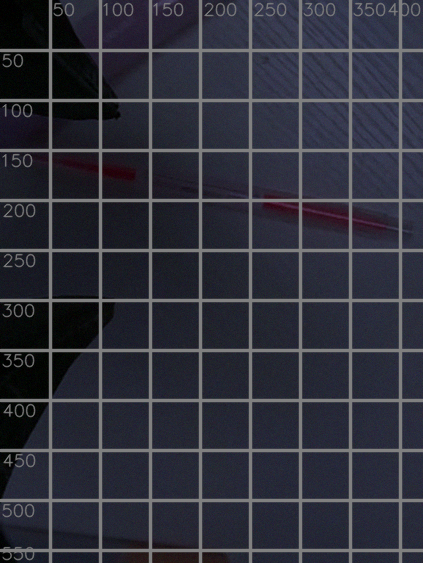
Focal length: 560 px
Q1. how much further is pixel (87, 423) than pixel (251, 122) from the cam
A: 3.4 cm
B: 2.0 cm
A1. A

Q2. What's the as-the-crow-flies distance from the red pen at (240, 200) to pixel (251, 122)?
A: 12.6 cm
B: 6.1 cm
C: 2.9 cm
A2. C

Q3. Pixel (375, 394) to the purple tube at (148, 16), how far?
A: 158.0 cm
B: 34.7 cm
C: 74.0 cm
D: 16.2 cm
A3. D

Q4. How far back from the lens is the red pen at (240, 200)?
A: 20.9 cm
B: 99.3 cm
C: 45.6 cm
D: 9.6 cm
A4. A

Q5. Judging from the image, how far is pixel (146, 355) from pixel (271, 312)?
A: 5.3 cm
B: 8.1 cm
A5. A

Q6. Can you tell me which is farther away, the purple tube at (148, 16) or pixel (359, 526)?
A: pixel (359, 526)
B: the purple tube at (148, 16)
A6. A

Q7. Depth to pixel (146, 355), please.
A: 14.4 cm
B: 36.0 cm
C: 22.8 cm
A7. C

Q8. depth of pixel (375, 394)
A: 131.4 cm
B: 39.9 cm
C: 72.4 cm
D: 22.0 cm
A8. D

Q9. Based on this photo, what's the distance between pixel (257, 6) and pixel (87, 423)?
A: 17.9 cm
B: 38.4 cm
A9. A

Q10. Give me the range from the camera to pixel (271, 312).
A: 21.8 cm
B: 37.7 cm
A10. A

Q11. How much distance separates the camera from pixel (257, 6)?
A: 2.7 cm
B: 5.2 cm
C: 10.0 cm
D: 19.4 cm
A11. D

